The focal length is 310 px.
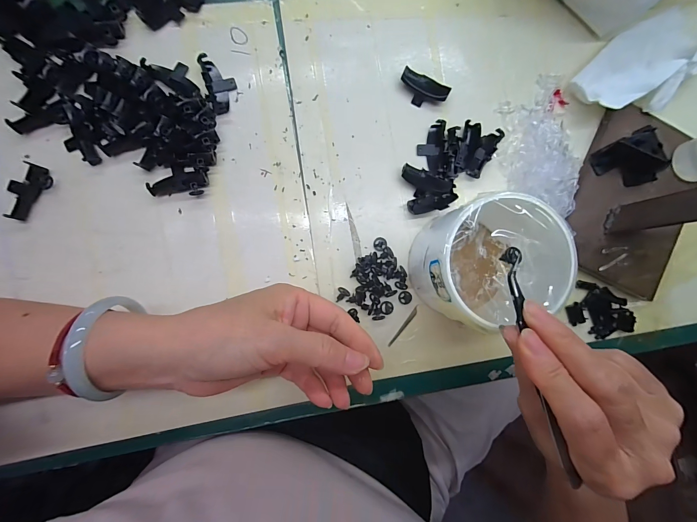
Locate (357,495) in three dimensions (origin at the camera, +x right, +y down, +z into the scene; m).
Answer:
(0.007, 0.173, 0.228)

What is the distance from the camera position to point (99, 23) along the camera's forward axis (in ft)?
0.738

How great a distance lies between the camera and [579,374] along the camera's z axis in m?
0.149

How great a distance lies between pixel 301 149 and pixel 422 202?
4.21 inches

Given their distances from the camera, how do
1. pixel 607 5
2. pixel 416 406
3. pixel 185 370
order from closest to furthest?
1. pixel 185 370
2. pixel 607 5
3. pixel 416 406

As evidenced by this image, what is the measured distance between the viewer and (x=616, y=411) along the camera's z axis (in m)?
0.143

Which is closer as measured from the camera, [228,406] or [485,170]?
[228,406]

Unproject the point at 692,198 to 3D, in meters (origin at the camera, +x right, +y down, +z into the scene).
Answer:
(0.230, -0.042, 0.206)

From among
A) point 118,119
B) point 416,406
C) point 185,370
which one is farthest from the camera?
point 416,406

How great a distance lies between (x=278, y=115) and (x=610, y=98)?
266 mm

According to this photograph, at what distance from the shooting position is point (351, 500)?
8.64 inches

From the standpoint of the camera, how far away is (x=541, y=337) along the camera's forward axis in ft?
0.525

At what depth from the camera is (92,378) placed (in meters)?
0.168

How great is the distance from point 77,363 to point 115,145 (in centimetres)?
15.7

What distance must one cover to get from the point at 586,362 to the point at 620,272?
167 mm

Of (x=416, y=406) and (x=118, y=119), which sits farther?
(x=416, y=406)

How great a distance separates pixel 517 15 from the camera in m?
0.269

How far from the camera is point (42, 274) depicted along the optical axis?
0.228m

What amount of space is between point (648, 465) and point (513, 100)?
0.264 m

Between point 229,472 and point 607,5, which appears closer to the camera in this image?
point 229,472

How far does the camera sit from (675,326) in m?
0.275

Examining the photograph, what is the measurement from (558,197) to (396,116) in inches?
5.88

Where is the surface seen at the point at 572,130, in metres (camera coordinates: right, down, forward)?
(0.196, -0.114, 0.270)
